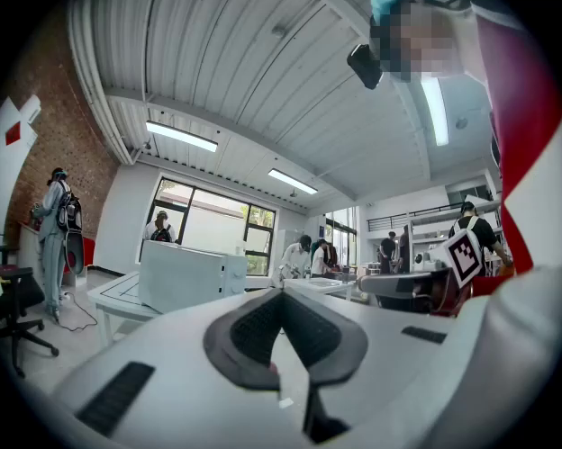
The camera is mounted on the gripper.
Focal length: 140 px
[request] How far is the spot at [314, 176] to the spot at [321, 178]?
1: 50 cm 2: 16 cm 3: 29 cm 4: 88 cm
[reply] 2
[request] whether the spot at [204, 181] is farther from the viewer than the spot at [321, 178]
1: No 2: Yes
[reply] 2
[request] What's the depth of the spot at [314, 176] in this frame?
1: 251 cm 2: 492 cm
[reply] 1
